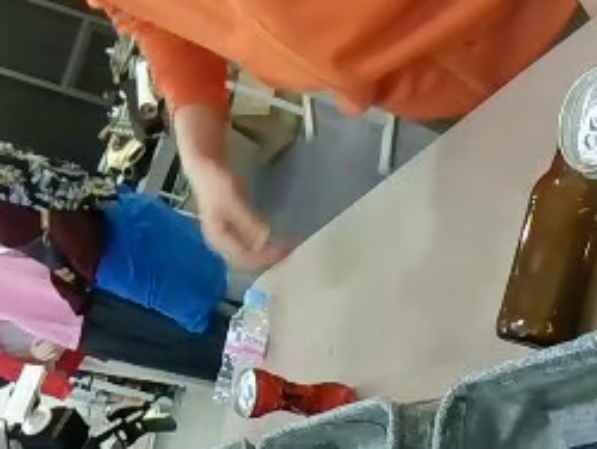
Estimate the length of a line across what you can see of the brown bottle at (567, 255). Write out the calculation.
Actual span ≈ 5.4 cm
Edges: (519, 243), (596, 263)
Span in the image = √((596 - 519)² + (263 - 243)²) = 80 px
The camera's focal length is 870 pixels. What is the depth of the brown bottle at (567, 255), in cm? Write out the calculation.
Depth = focal length · actual span / span in the image = 870 · 5.4 / 80 = 58.7 cm
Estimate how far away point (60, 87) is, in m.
5.769
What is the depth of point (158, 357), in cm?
276.0
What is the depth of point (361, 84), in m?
0.838
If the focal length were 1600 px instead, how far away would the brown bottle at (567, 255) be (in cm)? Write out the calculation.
Depth = focal length · actual span / span in the image = 1600 · 5.4 / 80 = 108.0 cm
